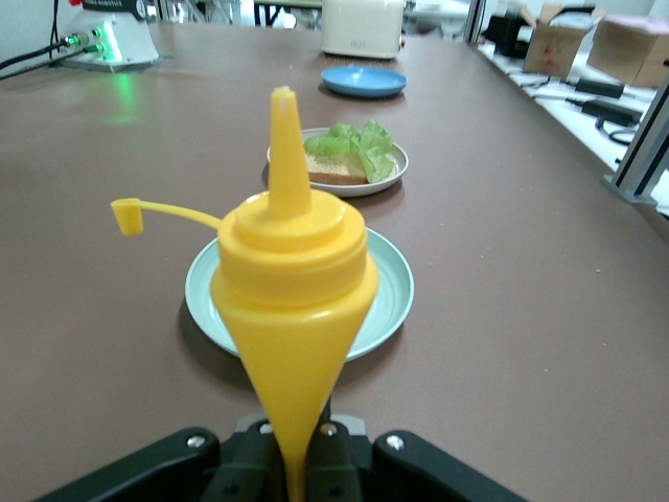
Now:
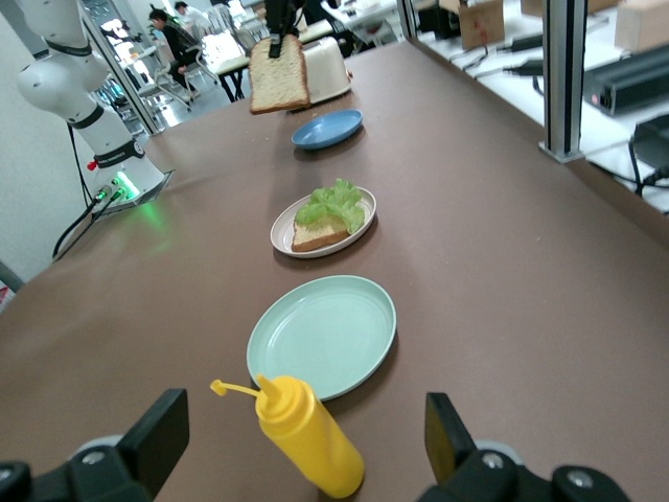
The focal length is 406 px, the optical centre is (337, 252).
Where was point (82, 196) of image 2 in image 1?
[49, 34]
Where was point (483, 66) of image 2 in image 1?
[543, 90]
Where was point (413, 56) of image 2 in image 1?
[468, 57]
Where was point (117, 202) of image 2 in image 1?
[90, 58]
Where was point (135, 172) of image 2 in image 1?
[126, 32]
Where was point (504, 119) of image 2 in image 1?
[562, 142]
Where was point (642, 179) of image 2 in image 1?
out of view
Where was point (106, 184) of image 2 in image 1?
[84, 31]
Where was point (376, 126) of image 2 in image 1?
[418, 99]
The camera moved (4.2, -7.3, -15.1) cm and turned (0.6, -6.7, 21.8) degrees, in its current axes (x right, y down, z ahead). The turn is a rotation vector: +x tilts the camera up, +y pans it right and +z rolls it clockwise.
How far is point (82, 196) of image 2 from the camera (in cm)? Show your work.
Same point in image 1: (49, 34)
Lens distortion: small
With the camera's turn undone = (49, 34) rotated by (-0.6, 6.7, -21.8) degrees = (63, 160)
Parallax in y = 160 - 196 = -36 px
Pixels from centre = 160 - 252 = -92 px
Depth = (focal length × move down - pixels from centre × move ahead) / parallax = (406 × (-7.3) - (-92) × (-15.1)) / (-36) = (-2963.8 - 1389.2) / (-36) = -4353 / (-36) = 120.9 cm
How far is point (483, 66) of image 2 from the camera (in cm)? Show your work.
Same point in image 1: (543, 90)
Lens distortion: small
With the camera's turn undone = (543, 90) rotated by (-0.6, 6.7, -21.8) degrees = (523, 8)
Parallax in y = 8 - 66 = -58 px
Pixels from centre = 8 - 252 = -244 px
Depth = (focal length × move down - pixels from centre × move ahead) / parallax = (406 × (-7.3) - (-244) × (-15.1)) / (-58) = (-2963.8 - 3684.4) / (-58) = -6648.2 / (-58) = 114.6 cm
